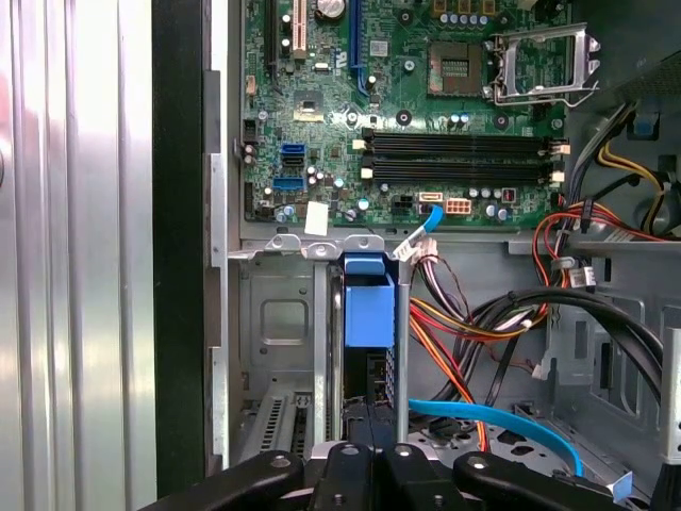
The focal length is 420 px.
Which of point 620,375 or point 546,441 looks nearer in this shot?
point 546,441

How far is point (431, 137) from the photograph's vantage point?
0.311 meters

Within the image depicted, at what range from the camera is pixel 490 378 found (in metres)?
0.334

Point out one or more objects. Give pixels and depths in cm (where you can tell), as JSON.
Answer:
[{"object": "disk", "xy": [367, 309], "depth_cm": 18.0}, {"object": "motherboard", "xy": [426, 106], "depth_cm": 31.5}, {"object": "blue data cable", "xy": [499, 422]}]

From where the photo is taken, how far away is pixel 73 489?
1.102 feet

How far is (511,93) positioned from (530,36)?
1.66 inches

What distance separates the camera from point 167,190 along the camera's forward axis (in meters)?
0.158

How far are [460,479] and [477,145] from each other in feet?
0.849

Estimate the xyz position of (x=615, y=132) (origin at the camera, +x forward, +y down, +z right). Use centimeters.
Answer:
(30.2, -9.3, 20.0)

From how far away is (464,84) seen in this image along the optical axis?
0.314 meters

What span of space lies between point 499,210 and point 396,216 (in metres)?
0.079

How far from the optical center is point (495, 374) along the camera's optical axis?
33.5 cm

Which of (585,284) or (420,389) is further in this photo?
(420,389)

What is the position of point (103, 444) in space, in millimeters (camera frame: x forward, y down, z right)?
(336, 148, -191)

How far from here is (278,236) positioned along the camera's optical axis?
0.175 meters

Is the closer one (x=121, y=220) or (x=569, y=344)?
(x=569, y=344)

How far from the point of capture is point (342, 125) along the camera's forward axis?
0.313 metres

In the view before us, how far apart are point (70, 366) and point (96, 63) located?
0.238m
